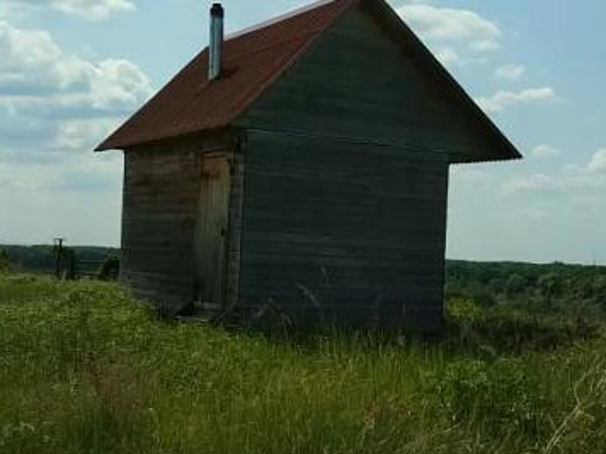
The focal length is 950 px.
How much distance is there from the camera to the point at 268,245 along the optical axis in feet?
54.1

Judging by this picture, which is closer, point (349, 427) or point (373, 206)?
point (349, 427)

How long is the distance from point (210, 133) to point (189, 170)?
53.5 inches

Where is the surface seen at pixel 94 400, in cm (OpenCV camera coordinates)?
(-156, 129, 717)

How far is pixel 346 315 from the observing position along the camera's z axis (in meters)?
17.6

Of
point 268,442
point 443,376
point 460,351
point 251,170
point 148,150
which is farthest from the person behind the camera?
point 148,150

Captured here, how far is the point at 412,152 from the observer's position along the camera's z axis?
59.9 feet

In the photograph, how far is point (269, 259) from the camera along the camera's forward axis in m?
16.5

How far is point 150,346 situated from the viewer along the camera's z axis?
12.9 meters

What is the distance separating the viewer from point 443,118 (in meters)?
18.5

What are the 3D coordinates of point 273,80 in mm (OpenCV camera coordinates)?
(-514, -2525, 16175)

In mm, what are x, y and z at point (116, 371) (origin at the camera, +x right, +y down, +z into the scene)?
(-1611, 1241, 8266)

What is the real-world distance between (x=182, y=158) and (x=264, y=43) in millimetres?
3043

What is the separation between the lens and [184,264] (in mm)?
18642

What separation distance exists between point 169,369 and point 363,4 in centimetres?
960

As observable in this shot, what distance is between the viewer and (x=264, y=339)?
13472 mm

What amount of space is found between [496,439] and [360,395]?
117 centimetres

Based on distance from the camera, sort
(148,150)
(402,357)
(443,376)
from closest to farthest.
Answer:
(443,376), (402,357), (148,150)

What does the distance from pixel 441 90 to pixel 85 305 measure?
26.3ft

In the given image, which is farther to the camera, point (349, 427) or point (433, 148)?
point (433, 148)

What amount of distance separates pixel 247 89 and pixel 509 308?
9.91 metres

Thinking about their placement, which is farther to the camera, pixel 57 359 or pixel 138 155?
pixel 138 155

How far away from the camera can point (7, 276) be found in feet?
93.5
